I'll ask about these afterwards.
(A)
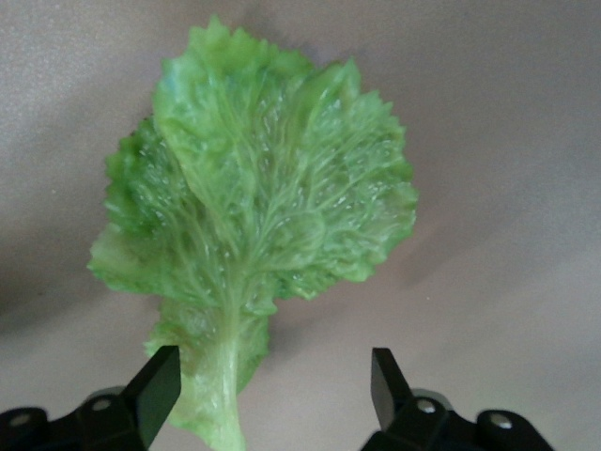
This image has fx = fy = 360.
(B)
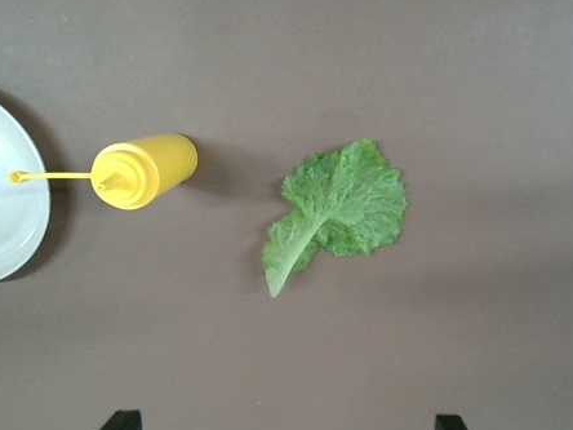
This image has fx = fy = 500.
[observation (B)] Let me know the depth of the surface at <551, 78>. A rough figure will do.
47 cm.
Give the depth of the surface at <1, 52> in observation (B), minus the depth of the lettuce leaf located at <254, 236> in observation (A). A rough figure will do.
37 cm.
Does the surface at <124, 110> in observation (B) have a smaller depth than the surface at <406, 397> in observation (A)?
No.
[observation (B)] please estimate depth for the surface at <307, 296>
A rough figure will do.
53 cm.
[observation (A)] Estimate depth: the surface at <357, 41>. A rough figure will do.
12 cm.
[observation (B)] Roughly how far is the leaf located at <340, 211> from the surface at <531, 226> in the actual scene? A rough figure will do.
20 cm.
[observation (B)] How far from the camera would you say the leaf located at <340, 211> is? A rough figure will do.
48 cm.
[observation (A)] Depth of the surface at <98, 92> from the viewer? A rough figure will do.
12 cm.
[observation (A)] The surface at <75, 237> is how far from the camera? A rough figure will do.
14 cm.
